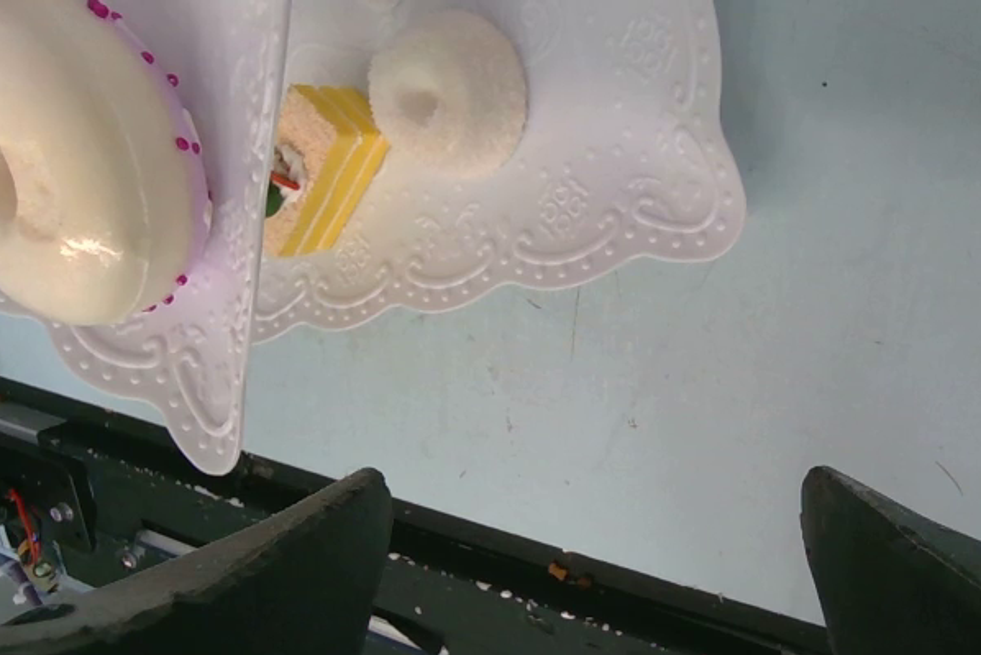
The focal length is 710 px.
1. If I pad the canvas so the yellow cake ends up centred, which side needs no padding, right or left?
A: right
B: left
A: right
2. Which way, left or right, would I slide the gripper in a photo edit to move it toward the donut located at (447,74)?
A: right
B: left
B: left
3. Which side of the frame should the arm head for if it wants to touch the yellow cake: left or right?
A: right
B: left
B: left
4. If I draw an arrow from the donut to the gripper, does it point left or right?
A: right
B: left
A: right
